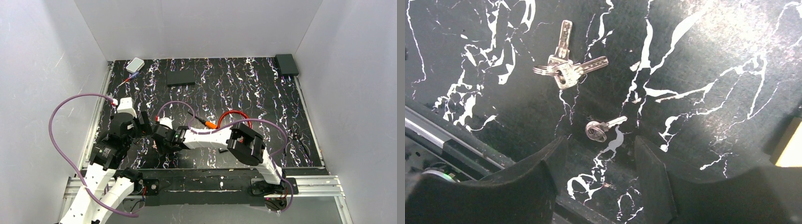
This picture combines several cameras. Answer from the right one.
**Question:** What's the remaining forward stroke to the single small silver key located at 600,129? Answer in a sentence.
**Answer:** The approach-axis offset between the TCP and the single small silver key located at 600,129 is 10 millimetres.

